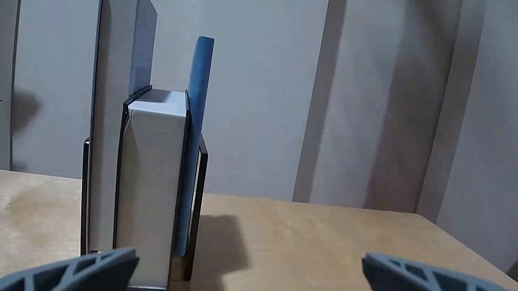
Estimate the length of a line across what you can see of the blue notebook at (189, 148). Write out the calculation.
Real size ≈ 19.0 cm
Opposite edges: (175, 255), (204, 37)
Size in the image = √((204 - 175)² + (255 - 37)²) = 220 px
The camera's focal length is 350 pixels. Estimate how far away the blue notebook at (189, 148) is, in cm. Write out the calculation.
Depth = focal length · real size / size in the image = 350 · 19.0 / 220 = 30.2 cm
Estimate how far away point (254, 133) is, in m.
1.462
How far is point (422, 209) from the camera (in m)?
1.803
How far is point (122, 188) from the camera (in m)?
0.253
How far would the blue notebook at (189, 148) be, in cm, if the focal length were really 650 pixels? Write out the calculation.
Depth = focal length · real size / size in the image = 650 · 19.0 / 220 = 56.1 cm
